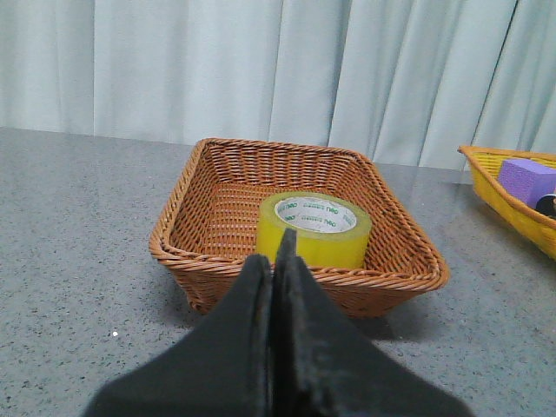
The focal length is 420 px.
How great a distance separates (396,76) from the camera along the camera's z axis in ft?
2.534

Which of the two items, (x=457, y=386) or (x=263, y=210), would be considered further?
(x=263, y=210)

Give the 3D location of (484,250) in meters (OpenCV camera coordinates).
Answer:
(0.256, 0.077, 0.535)

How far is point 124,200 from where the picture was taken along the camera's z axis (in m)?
0.548

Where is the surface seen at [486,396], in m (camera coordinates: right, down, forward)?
(0.151, 0.152, 0.314)

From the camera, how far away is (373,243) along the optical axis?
0.460 metres

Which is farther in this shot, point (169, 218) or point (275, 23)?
point (275, 23)

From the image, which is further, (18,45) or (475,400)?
(18,45)

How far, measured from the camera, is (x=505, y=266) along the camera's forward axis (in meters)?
0.503

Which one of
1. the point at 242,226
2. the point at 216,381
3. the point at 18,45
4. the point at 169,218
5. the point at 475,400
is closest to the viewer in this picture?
the point at 216,381

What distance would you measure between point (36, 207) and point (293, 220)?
0.302 m

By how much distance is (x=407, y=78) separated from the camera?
0.780m

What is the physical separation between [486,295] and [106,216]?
0.427 meters

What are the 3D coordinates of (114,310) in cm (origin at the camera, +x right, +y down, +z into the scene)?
(-13.5, 10.0, 35.2)

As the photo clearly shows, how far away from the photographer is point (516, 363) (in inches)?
13.80

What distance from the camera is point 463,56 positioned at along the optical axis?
77.2cm

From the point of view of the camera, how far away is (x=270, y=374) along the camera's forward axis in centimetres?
8.7

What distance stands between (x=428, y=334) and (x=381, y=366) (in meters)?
0.342

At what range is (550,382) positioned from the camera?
13.14 inches

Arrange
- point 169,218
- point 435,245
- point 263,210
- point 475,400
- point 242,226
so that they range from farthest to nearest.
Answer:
point 435,245, point 242,226, point 263,210, point 169,218, point 475,400

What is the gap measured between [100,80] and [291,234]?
72.2 centimetres

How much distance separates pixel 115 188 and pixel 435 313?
427mm

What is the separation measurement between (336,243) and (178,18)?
52.4 cm
